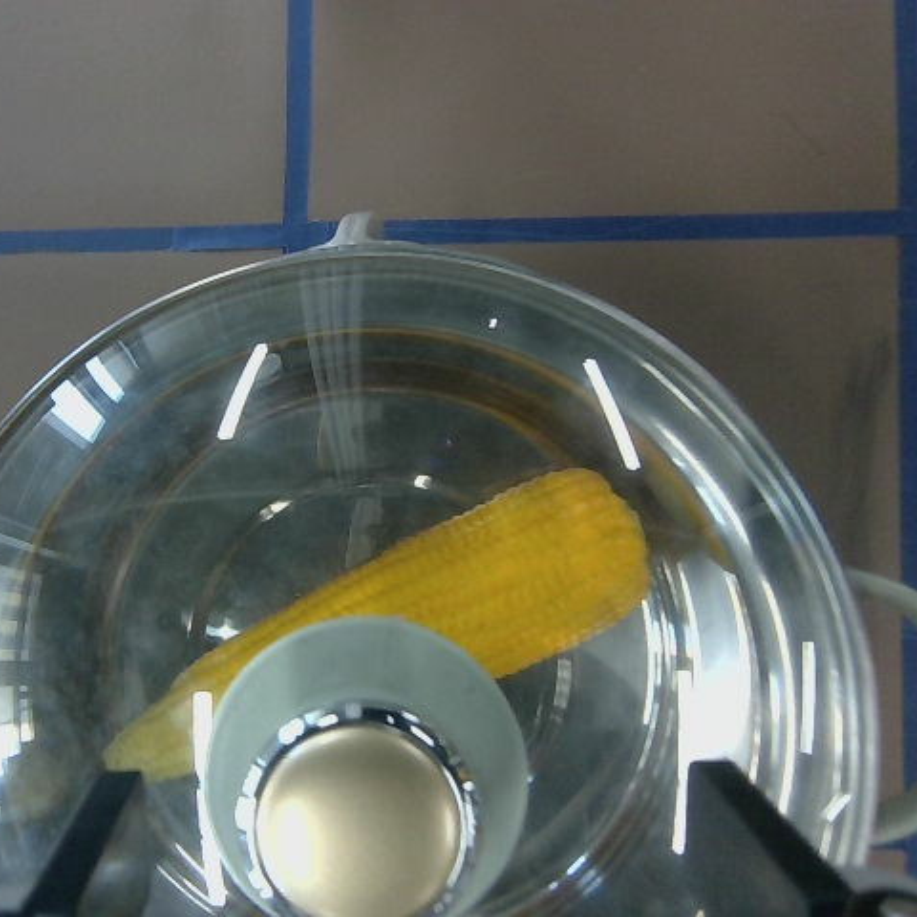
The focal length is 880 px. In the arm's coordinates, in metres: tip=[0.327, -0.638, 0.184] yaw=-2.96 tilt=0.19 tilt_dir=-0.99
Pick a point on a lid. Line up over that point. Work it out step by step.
Lid: pixel (106, 553)
Where the gripper would land: (409, 784)
Offset right in the picture: about -0.092 m
Offset up in the picture: about 0.041 m
Picture right, in the arm's axes = (cos(yaw), sin(yaw)) = (cos(-2.96), sin(-2.96)) = (-0.984, -0.181)
Picture up, in the arm's axes = (-sin(yaw), cos(yaw)) = (0.181, -0.984)
Move = offset right * picture right + offset up * picture up = -0.092 * (-0.984, -0.181) + 0.041 * (0.181, -0.984) = (0.098, -0.024) m
New position = tip + move = (0.327, -0.638) + (0.098, -0.024) = (0.425, -0.662) m
Length of the move = sqrt(0.098^2 + (-0.024)^2) = 0.101 m
Lined up before moving (within 0.02 m)? 0.101 >= 0.02, so no
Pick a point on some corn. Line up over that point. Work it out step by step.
Corn: pixel (539, 568)
Where the gripper would land: (409, 784)
Offset right in the picture: about 0.038 m
Offset up in the picture: about 0.035 m
Picture right, in the arm's axes = (cos(yaw), sin(yaw)) = (cos(-2.96), sin(-2.96)) = (-0.984, -0.181)
Picture up, in the arm's axes = (-sin(yaw), cos(yaw)) = (0.181, -0.984)
Move = offset right * picture right + offset up * picture up = 0.038 * (-0.984, -0.181) + 0.035 * (0.181, -0.984) = (-0.031, -0.041) m
New position = tip + move = (0.327, -0.638) + (-0.031, -0.041) = (0.296, -0.679) m
Length of the move = sqrt((-0.031)^2 + (-0.041)^2) = 0.051 m
Lined up before moving (within 0.02 m)? 0.051 >= 0.02, so no
